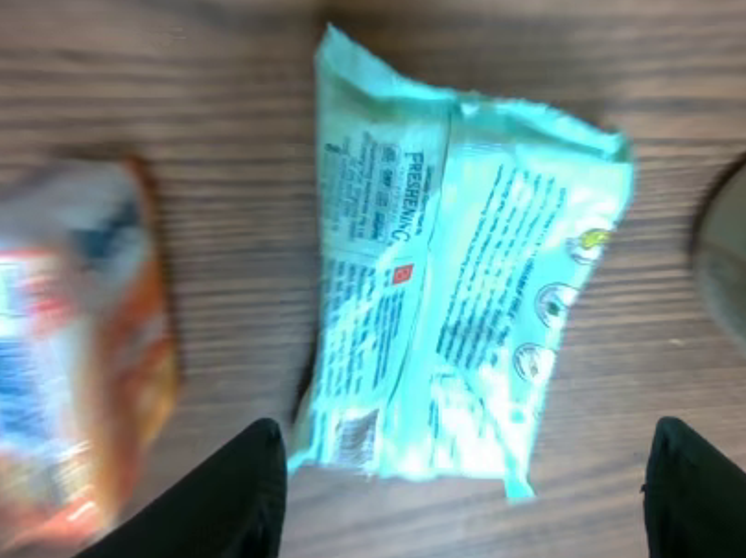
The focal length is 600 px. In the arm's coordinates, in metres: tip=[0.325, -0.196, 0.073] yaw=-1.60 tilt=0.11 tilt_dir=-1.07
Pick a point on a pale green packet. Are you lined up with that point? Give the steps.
Pale green packet: at (476, 186)
Going straight down, the gripper lands at: (433, 292)
Offset right in the image ~ 0.009 m
Offset up in the image ~ 0.027 m
Image right, in the arm's axes = (cos(yaw), sin(yaw)) = (cos(-1.60), sin(-1.60)) = (-0.029, -1.000)
Image up, in the arm's axes = (-sin(yaw), cos(yaw)) = (1.000, -0.029)
Move = offset right * image right + offset up * image up = 0.009 * (-0.029, -1.000) + 0.027 * (1.000, -0.029) = (0.027, -0.010) m
Goal = tip + move = (0.325, -0.196) + (0.027, -0.010) = (0.352, -0.206) m
Distance to move = sqrt(0.027**2 + (-0.010)**2) = 0.029 m
Lined up (within 0.02 m)? 0.029 >= 0.02, so no
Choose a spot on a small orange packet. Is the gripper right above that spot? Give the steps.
Small orange packet: at (37, 282)
Going straight down, the gripper lands at: (433, 292)
Offset right in the image ~ -0.075 m
Offset up in the image ~ 0.018 m
Image right, in the arm's axes = (cos(yaw), sin(yaw)) = (cos(-1.60), sin(-1.60)) = (-0.029, -1.000)
Image up, in the arm's axes = (-sin(yaw), cos(yaw)) = (1.000, -0.029)
Move = offset right * image right + offset up * image up = -0.075 * (-0.029, -1.000) + 0.018 * (1.000, -0.029) = (0.020, 0.074) m
Goal = tip + move = (0.325, -0.196) + (0.020, 0.074) = (0.345, -0.122) m
Distance to move = sqrt(0.020**2 + 0.074**2) = 0.077 m
Lined up (within 0.02 m)? 0.077 >= 0.02, so no
